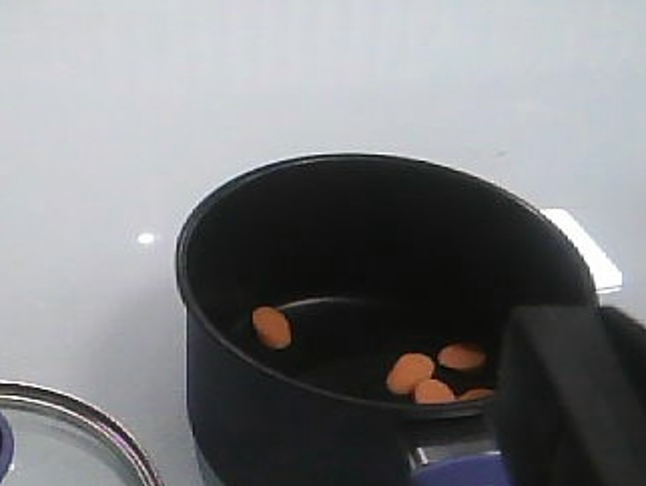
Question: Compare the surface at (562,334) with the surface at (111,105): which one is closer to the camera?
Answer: The surface at (562,334)

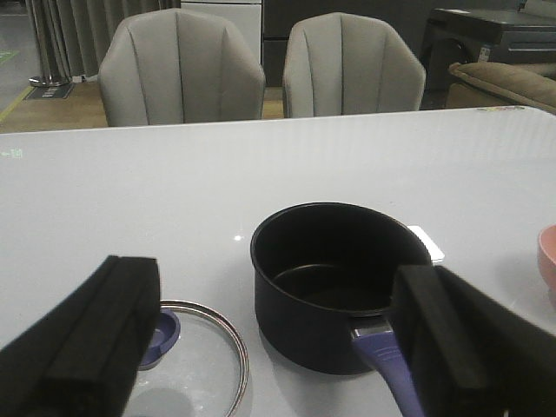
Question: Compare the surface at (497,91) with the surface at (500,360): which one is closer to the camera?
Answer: The surface at (500,360)

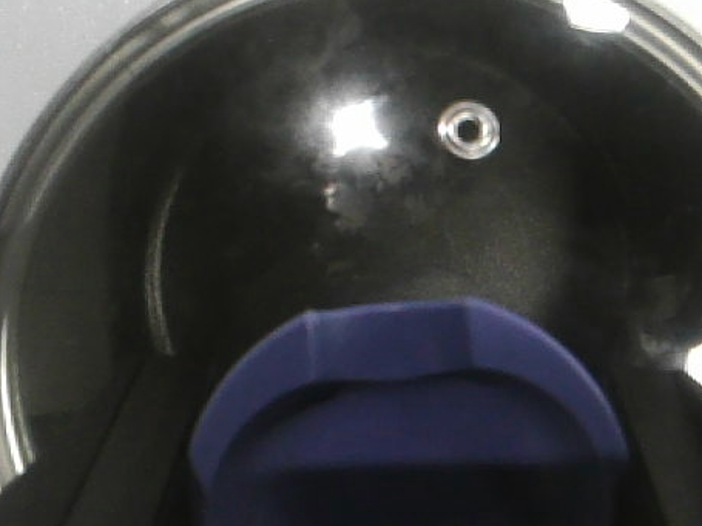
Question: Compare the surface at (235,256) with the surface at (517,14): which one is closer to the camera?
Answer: The surface at (517,14)

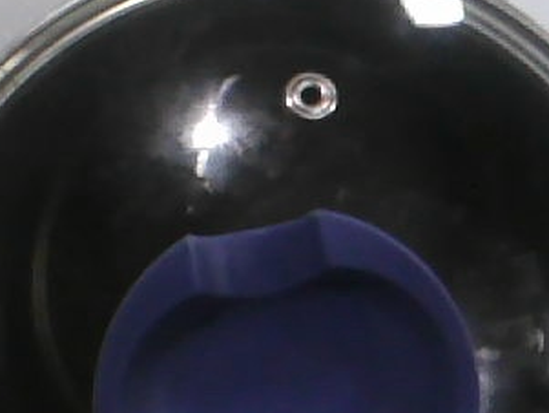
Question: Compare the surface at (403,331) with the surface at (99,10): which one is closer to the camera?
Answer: The surface at (403,331)

